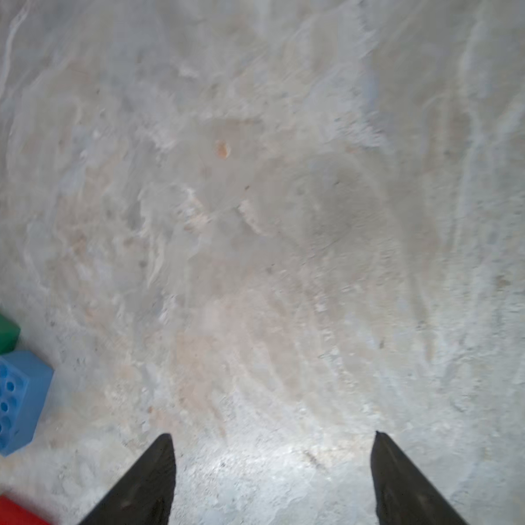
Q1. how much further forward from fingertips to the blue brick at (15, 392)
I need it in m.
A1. 0.088 m

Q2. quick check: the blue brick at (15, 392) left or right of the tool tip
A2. left

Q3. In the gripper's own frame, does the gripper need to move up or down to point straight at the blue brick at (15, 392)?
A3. down

